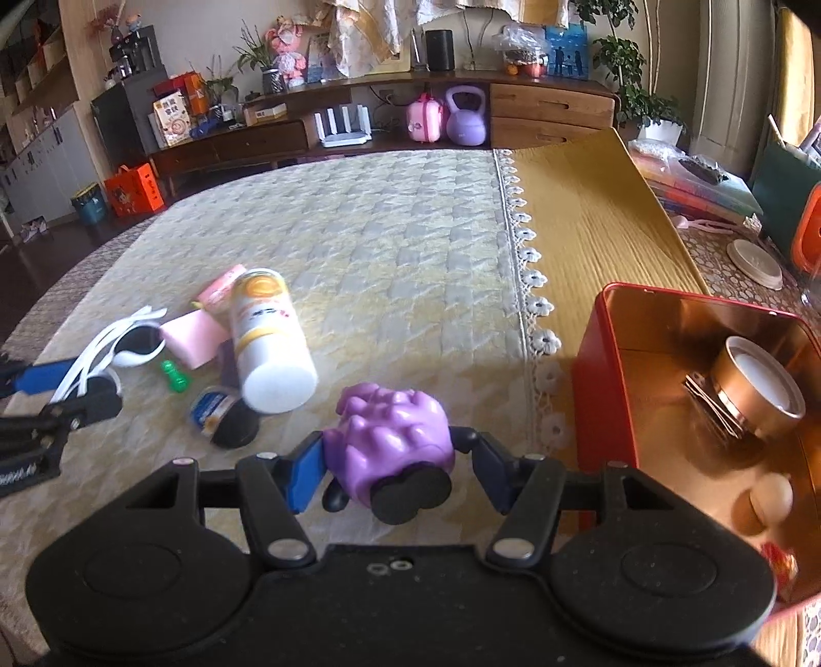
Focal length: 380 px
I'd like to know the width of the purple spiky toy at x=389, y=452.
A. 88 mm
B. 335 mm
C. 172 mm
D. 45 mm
D
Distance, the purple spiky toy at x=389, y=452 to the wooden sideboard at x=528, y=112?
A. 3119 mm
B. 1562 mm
B
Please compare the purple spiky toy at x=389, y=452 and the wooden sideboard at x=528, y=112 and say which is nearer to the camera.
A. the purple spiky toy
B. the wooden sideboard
A
